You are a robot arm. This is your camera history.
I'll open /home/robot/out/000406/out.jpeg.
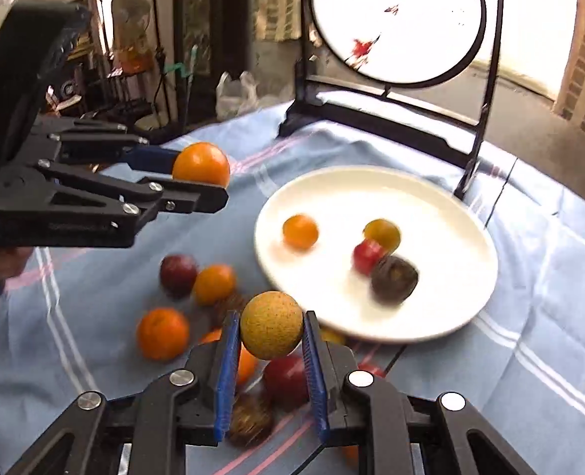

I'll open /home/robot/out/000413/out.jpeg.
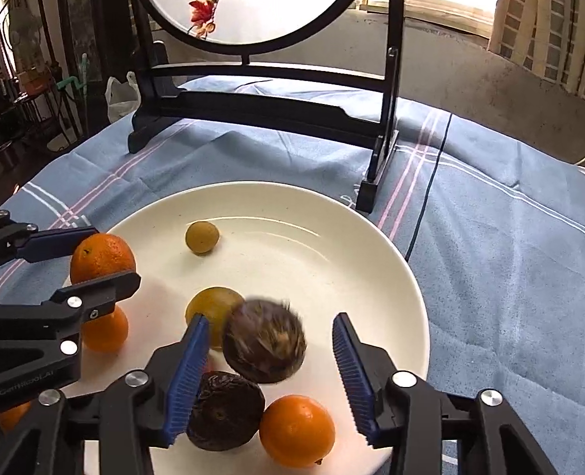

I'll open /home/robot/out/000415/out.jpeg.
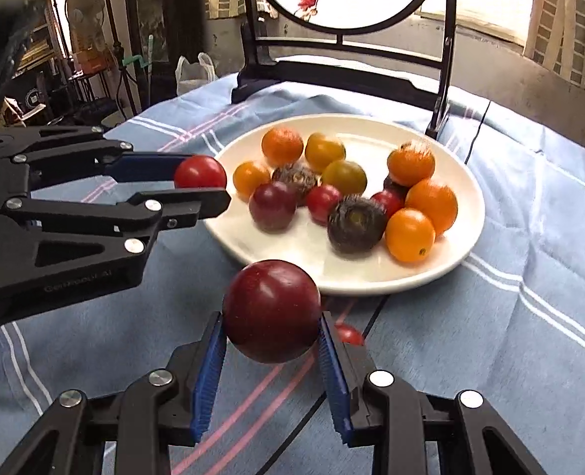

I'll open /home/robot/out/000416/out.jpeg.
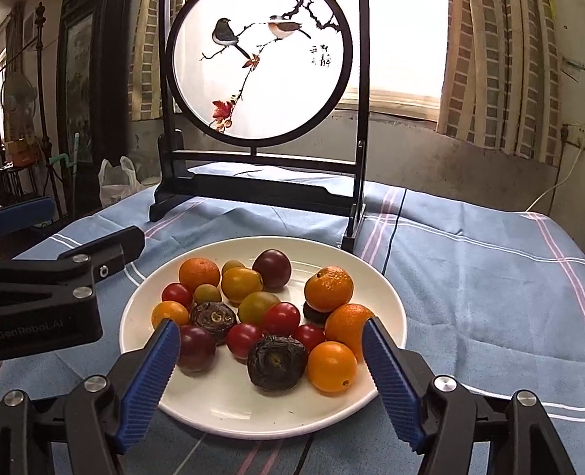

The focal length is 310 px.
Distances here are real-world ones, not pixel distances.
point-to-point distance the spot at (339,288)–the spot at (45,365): 289 mm
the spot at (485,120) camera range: 708 mm
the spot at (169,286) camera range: 283 mm
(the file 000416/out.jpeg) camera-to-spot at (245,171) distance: 699 mm
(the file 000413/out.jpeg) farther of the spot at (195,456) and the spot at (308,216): the spot at (308,216)
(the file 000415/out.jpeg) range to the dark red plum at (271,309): 104 mm
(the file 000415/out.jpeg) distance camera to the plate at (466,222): 227 mm
